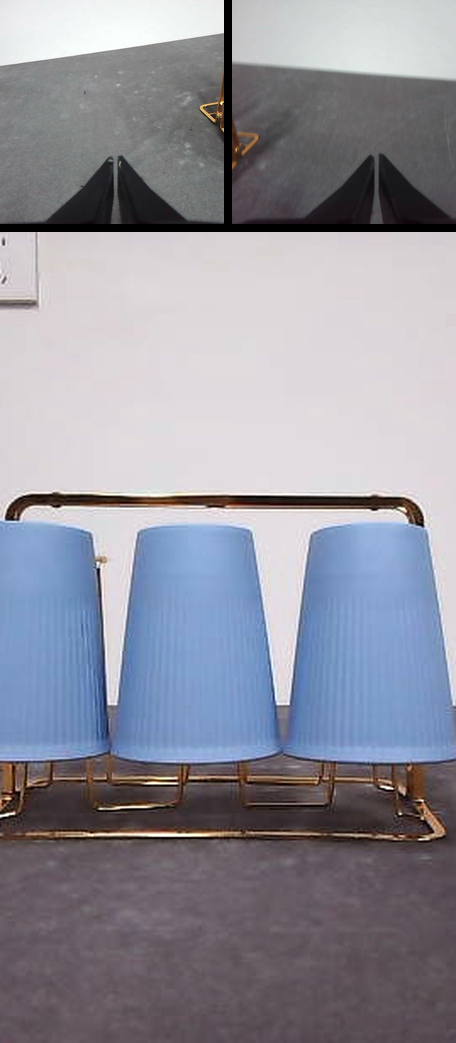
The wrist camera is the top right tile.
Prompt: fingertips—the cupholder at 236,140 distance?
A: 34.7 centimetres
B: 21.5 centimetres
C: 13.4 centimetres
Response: A

